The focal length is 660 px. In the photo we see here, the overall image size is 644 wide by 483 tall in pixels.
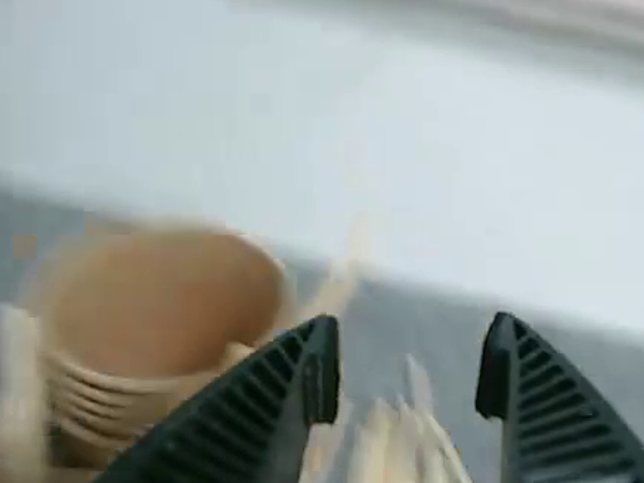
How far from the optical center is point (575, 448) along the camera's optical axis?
0.089m

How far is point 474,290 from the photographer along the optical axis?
529 millimetres

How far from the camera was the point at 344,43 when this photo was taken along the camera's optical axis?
17.95 inches

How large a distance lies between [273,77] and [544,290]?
26.4 cm

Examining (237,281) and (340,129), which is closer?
(237,281)

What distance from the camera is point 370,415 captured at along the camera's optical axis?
1.381ft

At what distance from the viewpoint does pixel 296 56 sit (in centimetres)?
46.8

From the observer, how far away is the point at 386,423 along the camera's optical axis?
416mm

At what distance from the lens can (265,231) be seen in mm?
543

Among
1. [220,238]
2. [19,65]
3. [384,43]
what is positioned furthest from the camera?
[19,65]

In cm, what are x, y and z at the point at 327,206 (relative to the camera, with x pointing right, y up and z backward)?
(0.4, 2.8, -52.0)

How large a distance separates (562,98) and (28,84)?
39.4 centimetres

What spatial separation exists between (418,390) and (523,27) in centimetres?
25.0

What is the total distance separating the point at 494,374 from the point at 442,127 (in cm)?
37.5

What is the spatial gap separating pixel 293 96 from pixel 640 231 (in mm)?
274

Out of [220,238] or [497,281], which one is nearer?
[220,238]

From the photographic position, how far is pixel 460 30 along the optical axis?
1.420 ft

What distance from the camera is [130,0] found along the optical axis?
476 mm

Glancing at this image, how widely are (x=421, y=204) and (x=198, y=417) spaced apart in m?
0.418

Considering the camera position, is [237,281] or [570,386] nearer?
[570,386]

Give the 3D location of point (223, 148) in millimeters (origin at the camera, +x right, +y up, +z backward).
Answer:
(-75, 71, -515)

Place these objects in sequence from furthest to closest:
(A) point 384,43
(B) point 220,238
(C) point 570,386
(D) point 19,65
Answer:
(D) point 19,65, (A) point 384,43, (B) point 220,238, (C) point 570,386

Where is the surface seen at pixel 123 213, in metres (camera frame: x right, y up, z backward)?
(-0.161, 0.023, -0.563)
